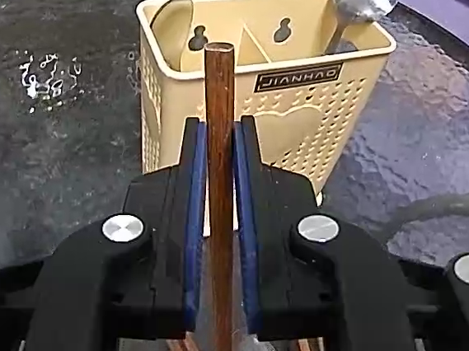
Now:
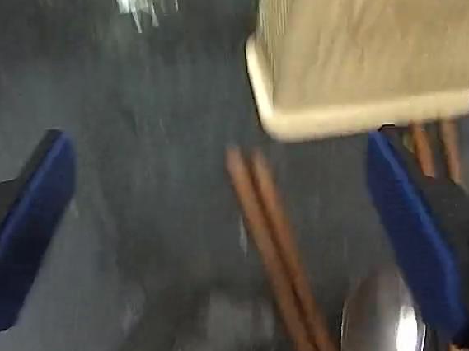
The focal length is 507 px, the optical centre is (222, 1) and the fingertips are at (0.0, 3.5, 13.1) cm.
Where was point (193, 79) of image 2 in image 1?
[108, 186]
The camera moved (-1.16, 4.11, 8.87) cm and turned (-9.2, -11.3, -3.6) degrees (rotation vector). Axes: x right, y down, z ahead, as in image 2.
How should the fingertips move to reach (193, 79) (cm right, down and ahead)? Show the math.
In image 1: (108, 186)
Lens distortion: too large to triangulate
Depth by eye: about 28.1 cm
Right of the camera = (x - centre x) * depth / focal length = (193 - 222) * 28.1 / 507 = -1.6 cm
Down from the camera = (y - centre y) * depth / focal length = (79 - 1) * 28.1 / 507 = 4.3 cm
Offset = (right, down, depth) - fingertips = (-1.6, 4.3, 28.1) - (0.0, 3.5, 13.1) = (-1.6, 0.8, 15.0) cm
Between the fingers? no
